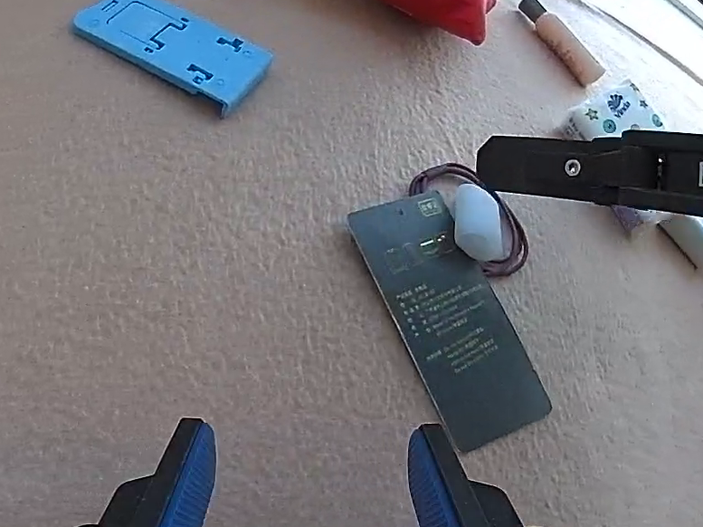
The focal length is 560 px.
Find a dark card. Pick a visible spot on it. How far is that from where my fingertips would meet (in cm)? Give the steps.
Where the fingertips would meet: pixel (310, 432), depth ~ 13.1 cm
Dark card: pixel (471, 362), depth ~ 19.1 cm
Forward = object depth - fingertip depth = 19.1 - 13.1 = 6.0 cm
Right of the fingertips ~ 5.7 cm
Down from the fingertips ~ -0.8 cm
Straight-line distance = sqrt(forward**2 + right**2 + down**2) = sqrt(6.0**2 + 5.7**2 + (-0.8)**2) = 8.3 cm
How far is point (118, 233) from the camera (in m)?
0.164
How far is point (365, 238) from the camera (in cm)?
19.5
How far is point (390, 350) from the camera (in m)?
0.183
